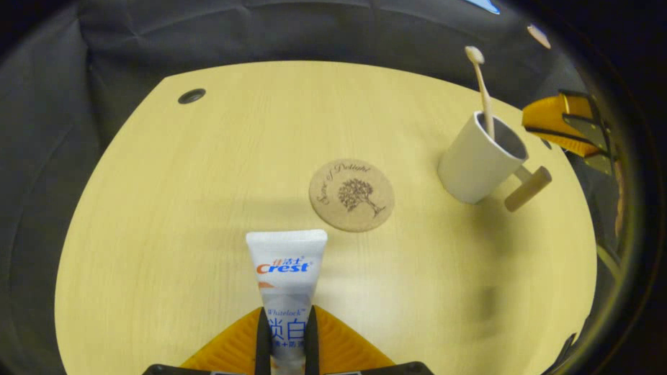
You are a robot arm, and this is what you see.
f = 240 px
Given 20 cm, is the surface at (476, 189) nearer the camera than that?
no
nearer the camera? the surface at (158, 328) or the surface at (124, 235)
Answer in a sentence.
The surface at (158, 328) is closer.
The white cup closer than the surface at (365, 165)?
yes
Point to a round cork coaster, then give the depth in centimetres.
(352, 194), 27.3 cm
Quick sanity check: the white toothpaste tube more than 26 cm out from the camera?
no
